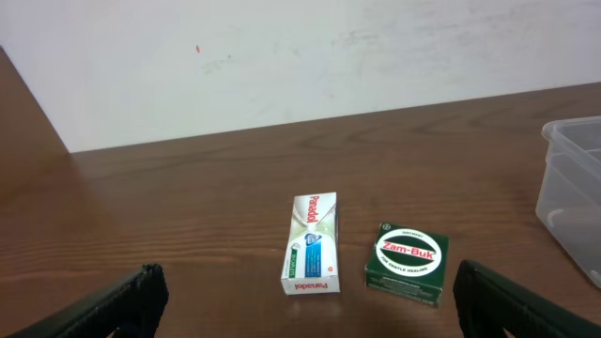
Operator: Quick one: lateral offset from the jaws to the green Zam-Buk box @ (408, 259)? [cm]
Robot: Right by 9.3 centimetres
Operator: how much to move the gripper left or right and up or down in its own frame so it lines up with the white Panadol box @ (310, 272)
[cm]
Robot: Right by 0.8 centimetres, down by 12.7 centimetres
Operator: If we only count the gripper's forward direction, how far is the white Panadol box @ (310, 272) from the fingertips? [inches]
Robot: Roughly 5.1 inches
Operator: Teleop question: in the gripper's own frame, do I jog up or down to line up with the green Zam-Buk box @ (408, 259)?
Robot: Down
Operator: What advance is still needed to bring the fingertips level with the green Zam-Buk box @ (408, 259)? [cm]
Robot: Roughly 13.3 centimetres
